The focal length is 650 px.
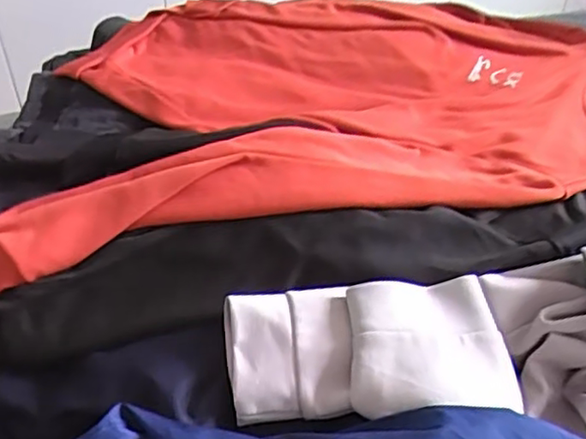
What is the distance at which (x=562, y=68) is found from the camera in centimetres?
86.3

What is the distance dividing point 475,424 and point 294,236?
0.21m

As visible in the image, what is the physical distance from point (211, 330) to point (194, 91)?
1.244ft

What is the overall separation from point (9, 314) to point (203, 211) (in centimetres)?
20.2

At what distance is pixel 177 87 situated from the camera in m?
0.82

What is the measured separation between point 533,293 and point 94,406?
37.1 centimetres

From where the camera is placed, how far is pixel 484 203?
2.025 ft

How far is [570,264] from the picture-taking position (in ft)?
1.90

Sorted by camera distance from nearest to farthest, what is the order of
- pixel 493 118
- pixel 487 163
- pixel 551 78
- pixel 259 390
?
pixel 259 390, pixel 487 163, pixel 493 118, pixel 551 78

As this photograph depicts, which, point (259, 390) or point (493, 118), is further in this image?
point (493, 118)

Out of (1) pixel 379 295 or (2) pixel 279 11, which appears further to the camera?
(2) pixel 279 11

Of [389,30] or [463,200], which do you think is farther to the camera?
[389,30]

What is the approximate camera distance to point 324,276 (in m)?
0.55

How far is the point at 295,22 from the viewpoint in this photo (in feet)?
2.91

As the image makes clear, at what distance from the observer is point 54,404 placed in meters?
0.53

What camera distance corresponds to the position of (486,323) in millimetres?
526

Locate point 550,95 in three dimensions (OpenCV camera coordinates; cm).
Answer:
(30.6, -14.8, 80.6)

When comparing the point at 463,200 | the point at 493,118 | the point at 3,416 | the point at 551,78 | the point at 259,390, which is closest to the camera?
the point at 259,390

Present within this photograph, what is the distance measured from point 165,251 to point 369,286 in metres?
0.19

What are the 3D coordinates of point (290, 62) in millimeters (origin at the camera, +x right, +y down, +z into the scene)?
(-4, -201, 838)

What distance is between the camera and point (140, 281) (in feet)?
1.92

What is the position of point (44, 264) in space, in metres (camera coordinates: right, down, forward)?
(-0.232, 0.043, 0.596)

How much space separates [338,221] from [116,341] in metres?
0.22
